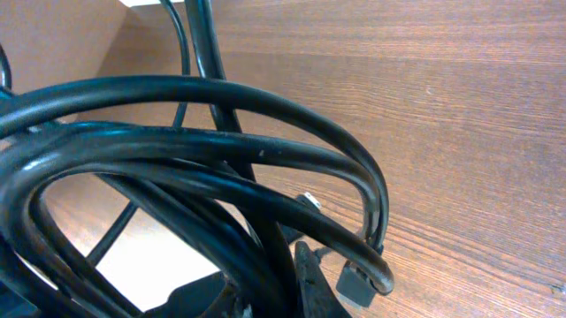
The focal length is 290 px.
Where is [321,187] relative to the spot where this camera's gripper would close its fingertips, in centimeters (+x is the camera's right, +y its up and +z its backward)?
(6.3, -1.1, -34.9)

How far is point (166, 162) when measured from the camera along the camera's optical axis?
0.064 metres

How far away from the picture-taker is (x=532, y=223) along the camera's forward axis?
321 mm

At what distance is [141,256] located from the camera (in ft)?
1.867

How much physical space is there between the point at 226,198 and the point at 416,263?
36.6 cm

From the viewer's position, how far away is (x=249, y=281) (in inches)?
2.78

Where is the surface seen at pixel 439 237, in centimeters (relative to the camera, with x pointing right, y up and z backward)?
(19.9, -9.9, -35.7)

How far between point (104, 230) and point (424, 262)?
0.640 m

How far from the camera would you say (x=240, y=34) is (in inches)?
24.73

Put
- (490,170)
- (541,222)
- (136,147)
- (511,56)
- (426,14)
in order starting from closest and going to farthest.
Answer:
(136,147), (541,222), (490,170), (511,56), (426,14)

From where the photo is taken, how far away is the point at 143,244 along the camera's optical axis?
57.6 centimetres

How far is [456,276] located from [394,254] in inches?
2.79

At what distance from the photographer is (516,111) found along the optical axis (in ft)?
1.178

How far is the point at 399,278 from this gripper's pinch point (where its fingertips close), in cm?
33.0

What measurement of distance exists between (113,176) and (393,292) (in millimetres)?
385

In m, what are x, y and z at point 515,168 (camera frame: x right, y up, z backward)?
(0.282, -0.013, -0.342)

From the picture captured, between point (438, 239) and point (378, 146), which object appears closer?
point (438, 239)

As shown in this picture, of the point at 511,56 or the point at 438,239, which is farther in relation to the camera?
the point at 511,56

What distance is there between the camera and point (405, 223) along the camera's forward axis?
0.378 metres

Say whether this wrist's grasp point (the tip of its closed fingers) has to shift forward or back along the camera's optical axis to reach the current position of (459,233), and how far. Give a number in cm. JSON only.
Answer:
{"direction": "forward", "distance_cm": 25.3}

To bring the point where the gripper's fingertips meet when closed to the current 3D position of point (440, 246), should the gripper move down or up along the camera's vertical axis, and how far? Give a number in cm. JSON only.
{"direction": "down", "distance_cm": 7.5}

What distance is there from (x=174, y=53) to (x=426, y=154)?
2.045 ft

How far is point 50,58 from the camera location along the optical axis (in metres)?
0.759

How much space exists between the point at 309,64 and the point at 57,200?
2.444 feet

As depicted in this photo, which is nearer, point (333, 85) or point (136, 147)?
point (136, 147)

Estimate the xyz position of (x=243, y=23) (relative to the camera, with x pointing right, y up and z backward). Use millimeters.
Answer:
(-83, 299, -636)

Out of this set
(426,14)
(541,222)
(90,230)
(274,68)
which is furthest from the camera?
(90,230)
